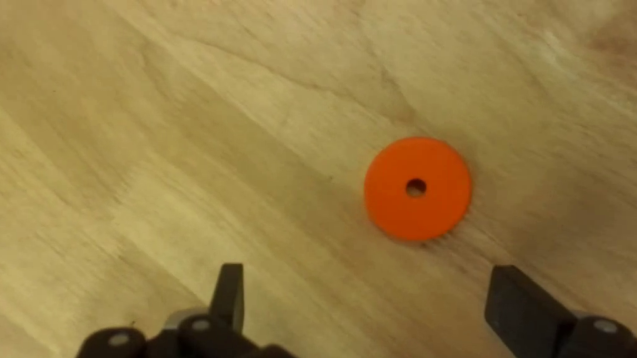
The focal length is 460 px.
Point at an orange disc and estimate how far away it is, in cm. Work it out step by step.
Pixel: (417, 189)
Opposite edges: (364, 188), (471, 188)
Apparent span = 471 - 364 = 107 px
True span ~ 3.6 cm
Depth = focal length * true span / apparent span = 460 * 3.6 / 107 = 15.5 cm
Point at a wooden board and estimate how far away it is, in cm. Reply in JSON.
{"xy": [130, 142], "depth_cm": 19.6}
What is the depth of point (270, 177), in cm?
18.3
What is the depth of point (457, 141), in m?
0.16
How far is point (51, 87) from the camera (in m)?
0.20
